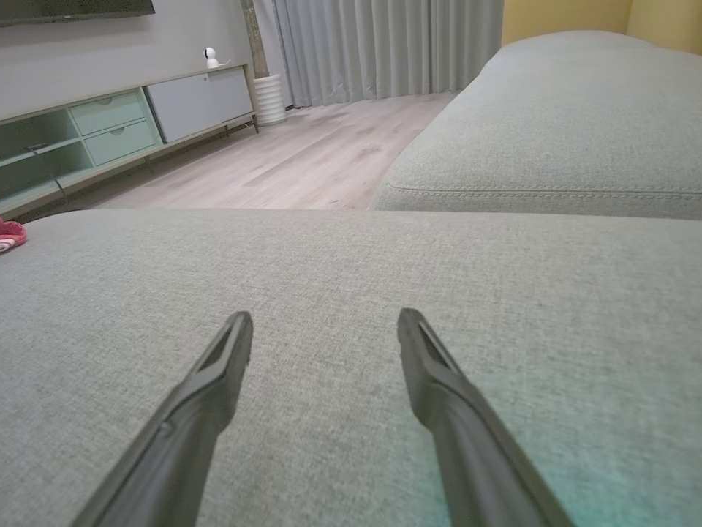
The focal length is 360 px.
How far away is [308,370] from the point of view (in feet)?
0.397

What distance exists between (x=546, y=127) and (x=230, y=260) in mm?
404

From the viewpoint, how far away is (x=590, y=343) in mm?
120

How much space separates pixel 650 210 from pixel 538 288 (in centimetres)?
26.7

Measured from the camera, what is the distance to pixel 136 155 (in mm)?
1969

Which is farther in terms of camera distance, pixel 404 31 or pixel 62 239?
pixel 404 31

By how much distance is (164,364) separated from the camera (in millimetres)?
132

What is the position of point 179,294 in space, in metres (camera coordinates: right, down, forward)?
(-0.089, 0.016, 0.180)

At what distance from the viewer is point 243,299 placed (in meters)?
0.167

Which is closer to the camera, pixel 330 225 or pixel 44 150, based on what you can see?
pixel 330 225

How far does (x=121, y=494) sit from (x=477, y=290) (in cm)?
13.7

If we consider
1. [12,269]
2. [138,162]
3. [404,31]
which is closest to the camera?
[12,269]

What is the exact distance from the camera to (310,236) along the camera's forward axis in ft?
0.747

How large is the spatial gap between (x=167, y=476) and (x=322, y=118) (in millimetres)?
3242

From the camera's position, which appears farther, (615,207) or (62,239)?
(615,207)

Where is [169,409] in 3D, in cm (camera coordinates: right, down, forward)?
(-3.7, 3.0, 6.8)

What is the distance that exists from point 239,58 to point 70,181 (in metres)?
1.921

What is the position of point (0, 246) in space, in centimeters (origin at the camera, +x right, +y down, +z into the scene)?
(-32.1, -1.7, 29.9)

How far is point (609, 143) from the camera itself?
15.17 inches

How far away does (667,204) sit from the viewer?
329mm

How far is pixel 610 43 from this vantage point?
117.0 cm

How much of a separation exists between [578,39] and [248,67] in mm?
2347

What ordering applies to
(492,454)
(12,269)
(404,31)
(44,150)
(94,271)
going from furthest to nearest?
(404,31) → (44,150) → (12,269) → (94,271) → (492,454)
